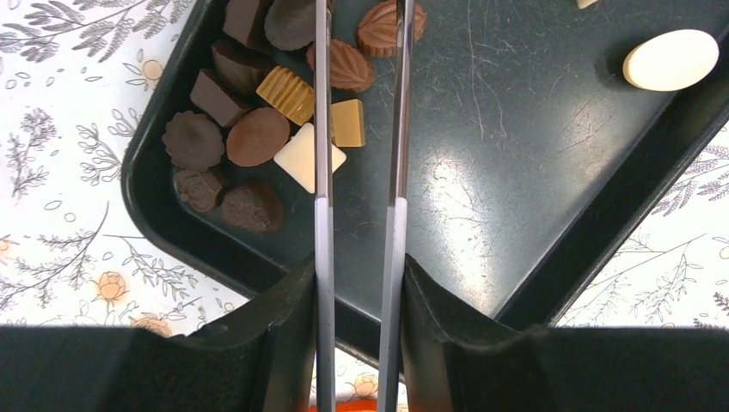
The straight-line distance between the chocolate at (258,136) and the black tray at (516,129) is 5.4 in.
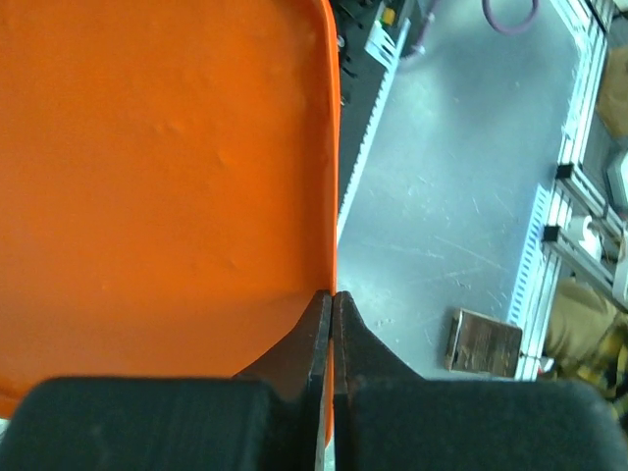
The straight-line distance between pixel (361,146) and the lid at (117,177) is 12.7 in.
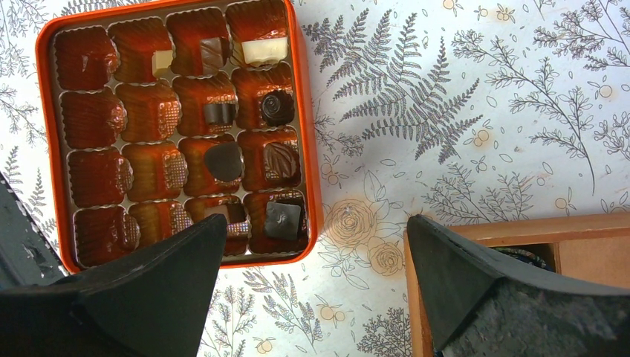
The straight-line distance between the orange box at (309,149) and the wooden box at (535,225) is 6.6 in.
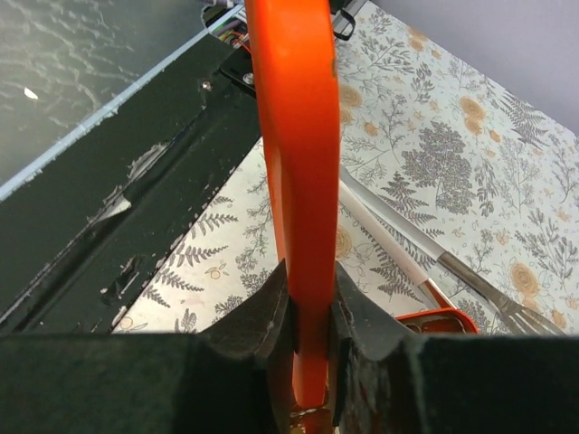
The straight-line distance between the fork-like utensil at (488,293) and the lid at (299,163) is 15.4 in.
